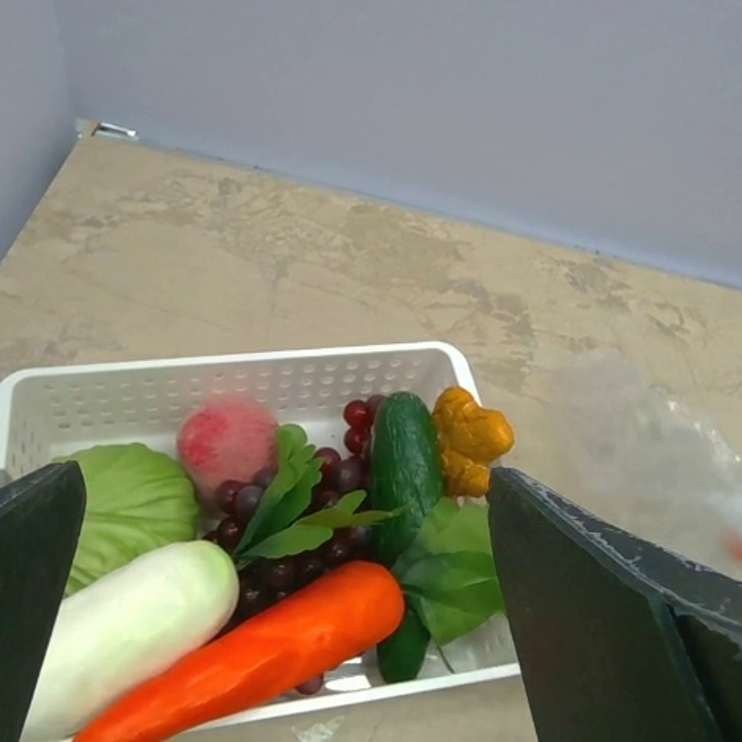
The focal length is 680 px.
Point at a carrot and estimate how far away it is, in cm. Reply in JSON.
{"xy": [334, 619], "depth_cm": 34.1}
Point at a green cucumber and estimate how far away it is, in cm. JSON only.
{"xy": [404, 462], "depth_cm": 40.3}
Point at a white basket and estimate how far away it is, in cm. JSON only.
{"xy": [70, 410], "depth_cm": 43.9}
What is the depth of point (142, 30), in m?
0.586
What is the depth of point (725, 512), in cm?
51.1
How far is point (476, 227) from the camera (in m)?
0.648
